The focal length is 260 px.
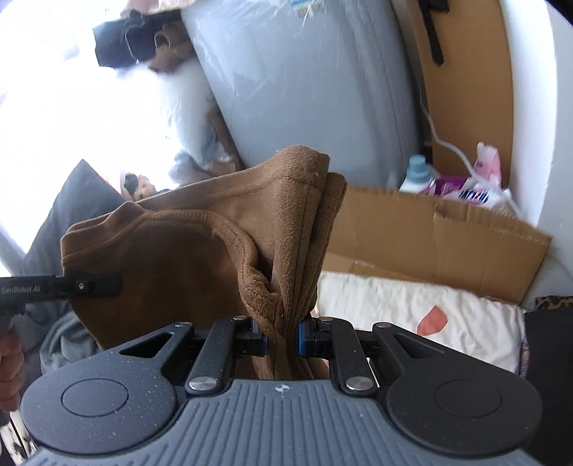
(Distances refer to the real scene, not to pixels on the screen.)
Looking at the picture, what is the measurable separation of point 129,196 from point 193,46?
20.14 inches

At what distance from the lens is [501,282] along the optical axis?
38.7 cm

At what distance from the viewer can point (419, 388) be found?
49 mm

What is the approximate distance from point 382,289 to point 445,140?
433 millimetres

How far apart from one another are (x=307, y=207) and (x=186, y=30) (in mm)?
702

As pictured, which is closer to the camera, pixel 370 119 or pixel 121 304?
pixel 121 304

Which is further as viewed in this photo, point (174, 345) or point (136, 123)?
point (136, 123)

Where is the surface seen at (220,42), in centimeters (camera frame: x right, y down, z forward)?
(-14.3, -45.7, 47.6)

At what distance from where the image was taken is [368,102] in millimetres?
451

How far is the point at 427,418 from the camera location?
4.0cm

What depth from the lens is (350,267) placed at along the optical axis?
2.166 ft

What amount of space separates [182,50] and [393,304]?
82.7 centimetres

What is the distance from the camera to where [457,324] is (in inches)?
16.67

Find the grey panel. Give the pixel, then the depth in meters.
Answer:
[322, 90], 0.464 meters

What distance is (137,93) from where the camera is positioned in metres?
0.636

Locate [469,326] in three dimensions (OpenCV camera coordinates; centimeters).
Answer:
(36.3, 16.5, 40.6)

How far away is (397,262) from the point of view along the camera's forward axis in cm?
57.4

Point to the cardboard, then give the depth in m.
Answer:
(448, 244), 0.432 m

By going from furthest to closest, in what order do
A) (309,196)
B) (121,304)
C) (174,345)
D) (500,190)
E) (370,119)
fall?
(370,119) > (500,190) > (121,304) > (309,196) > (174,345)
